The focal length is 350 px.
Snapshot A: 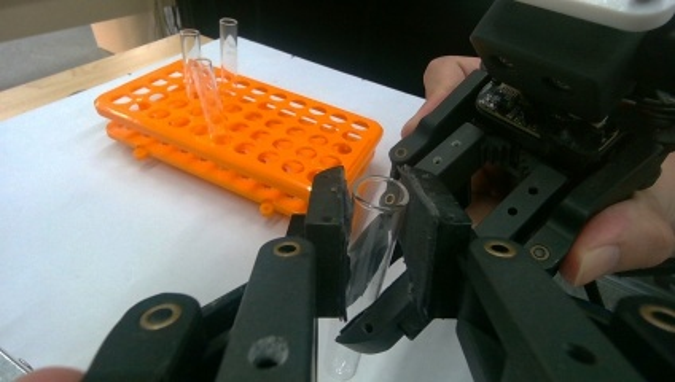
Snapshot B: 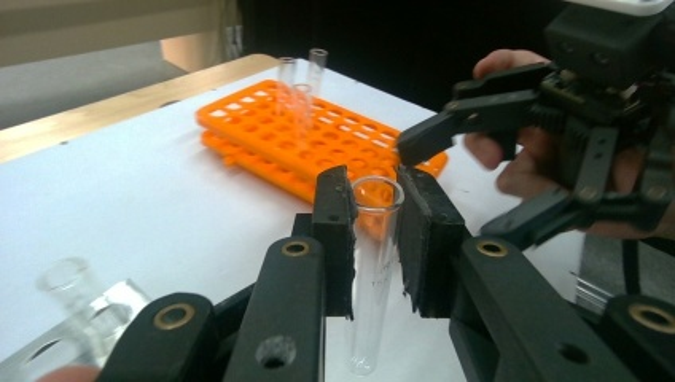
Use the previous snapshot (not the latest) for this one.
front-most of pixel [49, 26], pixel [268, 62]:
Pixel [268, 62]
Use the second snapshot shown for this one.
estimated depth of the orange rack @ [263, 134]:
34.1 cm
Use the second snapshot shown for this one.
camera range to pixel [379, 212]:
9.1 cm
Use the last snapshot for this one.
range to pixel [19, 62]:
121.5 cm
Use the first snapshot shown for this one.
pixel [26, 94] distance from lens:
42.1 cm
